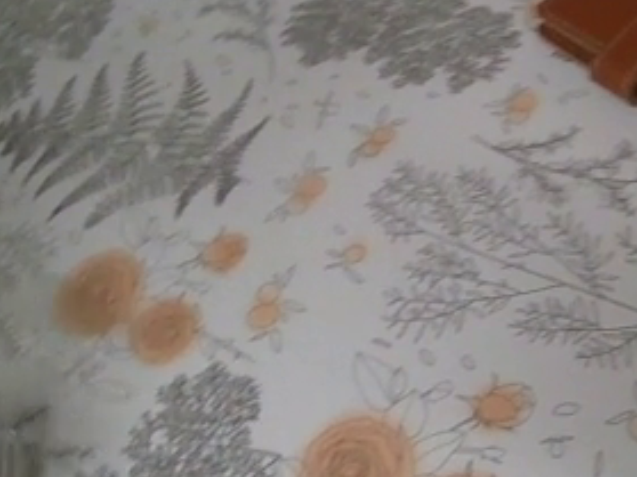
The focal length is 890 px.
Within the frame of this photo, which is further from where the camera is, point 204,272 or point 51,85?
point 51,85

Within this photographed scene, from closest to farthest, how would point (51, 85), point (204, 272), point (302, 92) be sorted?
point (204, 272) → point (302, 92) → point (51, 85)

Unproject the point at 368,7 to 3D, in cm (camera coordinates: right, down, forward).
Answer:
(2.5, -11.0, 43.1)

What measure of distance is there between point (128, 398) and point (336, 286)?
0.09 m

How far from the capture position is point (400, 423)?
0.31 metres

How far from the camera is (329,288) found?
350 mm

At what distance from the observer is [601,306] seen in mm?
301

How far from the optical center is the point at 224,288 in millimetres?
370

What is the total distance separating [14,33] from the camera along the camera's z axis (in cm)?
52.5

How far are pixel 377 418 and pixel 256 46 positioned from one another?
0.21 meters

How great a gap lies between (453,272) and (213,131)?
0.479 ft

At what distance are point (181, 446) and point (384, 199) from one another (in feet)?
0.40

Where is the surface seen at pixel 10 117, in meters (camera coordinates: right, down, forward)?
(-0.152, -0.060, 0.484)

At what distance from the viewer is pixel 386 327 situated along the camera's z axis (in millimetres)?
331

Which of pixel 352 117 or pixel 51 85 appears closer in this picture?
pixel 352 117

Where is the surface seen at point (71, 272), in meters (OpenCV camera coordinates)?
(-0.104, 0.015, 0.407)

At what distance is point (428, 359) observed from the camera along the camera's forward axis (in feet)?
1.04

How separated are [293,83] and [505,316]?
0.17 metres

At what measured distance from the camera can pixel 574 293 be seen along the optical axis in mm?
308

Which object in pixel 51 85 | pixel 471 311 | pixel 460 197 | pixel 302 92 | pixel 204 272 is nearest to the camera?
pixel 471 311

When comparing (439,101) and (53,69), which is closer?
(439,101)

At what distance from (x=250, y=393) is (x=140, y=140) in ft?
0.51

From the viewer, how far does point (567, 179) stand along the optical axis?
1.102 ft
